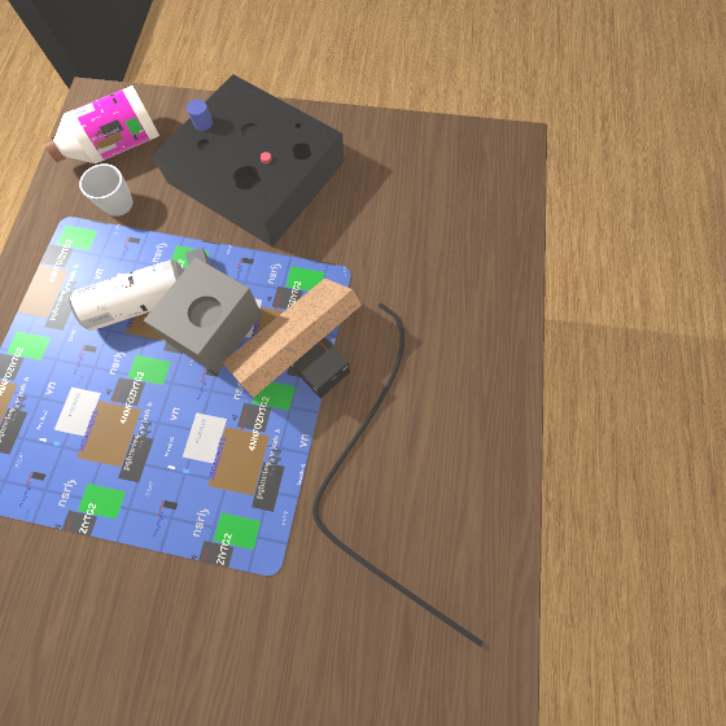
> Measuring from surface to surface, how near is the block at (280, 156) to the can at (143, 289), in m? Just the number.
0.098
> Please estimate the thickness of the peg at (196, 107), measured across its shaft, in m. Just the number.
0.026
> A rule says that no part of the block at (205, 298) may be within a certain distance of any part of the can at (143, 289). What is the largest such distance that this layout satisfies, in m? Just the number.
0.006
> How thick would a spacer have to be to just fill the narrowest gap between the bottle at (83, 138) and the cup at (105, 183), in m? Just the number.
0.035
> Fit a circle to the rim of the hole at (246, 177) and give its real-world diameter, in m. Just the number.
0.038
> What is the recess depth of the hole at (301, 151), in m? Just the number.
0.016
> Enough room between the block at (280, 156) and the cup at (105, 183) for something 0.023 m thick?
Yep.
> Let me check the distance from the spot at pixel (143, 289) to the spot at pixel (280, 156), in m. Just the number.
0.253
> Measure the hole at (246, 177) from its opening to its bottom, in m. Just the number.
0.018
